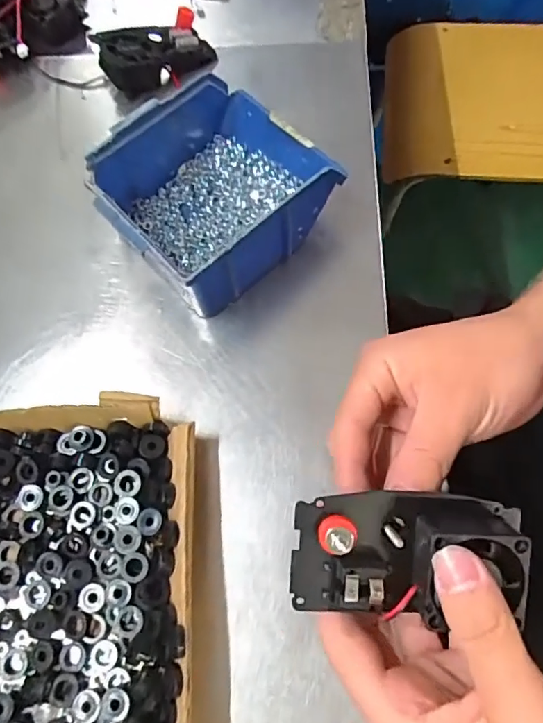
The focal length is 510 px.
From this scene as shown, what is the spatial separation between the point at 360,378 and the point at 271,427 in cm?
8.6

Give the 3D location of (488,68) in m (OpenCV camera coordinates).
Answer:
(0.432, -0.584, 1.014)

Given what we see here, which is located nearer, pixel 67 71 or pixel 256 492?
pixel 256 492

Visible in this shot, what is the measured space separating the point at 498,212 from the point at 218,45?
0.974 metres

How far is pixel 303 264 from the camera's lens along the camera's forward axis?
38.1 centimetres

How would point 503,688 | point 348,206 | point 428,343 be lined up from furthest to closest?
1. point 348,206
2. point 428,343
3. point 503,688

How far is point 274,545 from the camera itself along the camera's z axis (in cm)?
30.1

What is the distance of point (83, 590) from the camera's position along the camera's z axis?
28.6 cm

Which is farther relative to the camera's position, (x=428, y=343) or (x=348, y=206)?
(x=348, y=206)

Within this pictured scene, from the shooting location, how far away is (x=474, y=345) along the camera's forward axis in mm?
241

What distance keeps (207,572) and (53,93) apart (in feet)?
1.364

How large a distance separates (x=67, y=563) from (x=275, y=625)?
123 mm

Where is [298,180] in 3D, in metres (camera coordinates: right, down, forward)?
(0.020, -0.129, 0.362)

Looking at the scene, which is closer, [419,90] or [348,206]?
[348,206]

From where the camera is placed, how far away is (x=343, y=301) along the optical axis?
371 mm

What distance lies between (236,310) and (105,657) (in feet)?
0.732

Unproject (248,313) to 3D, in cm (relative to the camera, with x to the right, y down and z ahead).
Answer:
(-1.6, -3.4, 35.8)

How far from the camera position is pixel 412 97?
1064 mm

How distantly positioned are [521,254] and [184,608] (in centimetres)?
132.1

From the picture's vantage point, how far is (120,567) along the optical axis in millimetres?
285

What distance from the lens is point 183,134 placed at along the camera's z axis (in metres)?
0.374

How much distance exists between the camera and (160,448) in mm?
311

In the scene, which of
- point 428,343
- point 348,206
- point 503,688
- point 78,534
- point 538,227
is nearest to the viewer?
point 503,688
